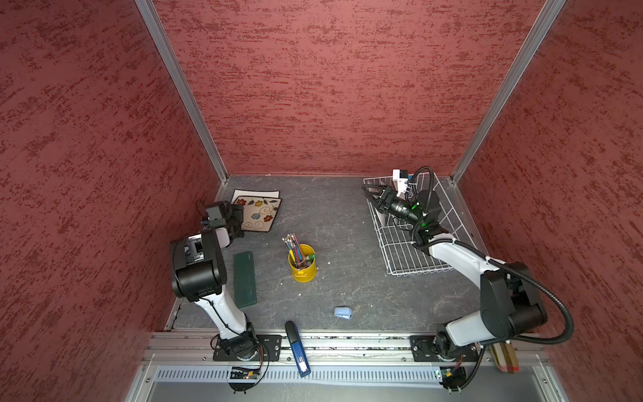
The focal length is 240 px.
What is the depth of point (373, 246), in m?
0.986
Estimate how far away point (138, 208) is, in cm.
71.5
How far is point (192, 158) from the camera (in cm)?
101.0
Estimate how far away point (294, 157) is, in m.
1.195
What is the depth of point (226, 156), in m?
1.198
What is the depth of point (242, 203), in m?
1.108
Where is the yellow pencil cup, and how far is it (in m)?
(303, 267), 0.811 m
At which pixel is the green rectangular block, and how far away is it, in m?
(243, 270), 0.905 m
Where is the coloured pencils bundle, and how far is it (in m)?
(295, 252), 0.819 m
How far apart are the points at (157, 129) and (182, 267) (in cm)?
54.1
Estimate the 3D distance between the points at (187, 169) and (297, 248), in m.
0.558
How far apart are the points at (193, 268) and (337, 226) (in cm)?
63.7
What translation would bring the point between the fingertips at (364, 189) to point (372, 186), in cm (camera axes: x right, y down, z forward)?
1.8, -0.5, -5.5
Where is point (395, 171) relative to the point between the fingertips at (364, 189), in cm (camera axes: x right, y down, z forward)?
9.4, -5.6, -2.1
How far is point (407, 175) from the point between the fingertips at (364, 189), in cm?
14.1
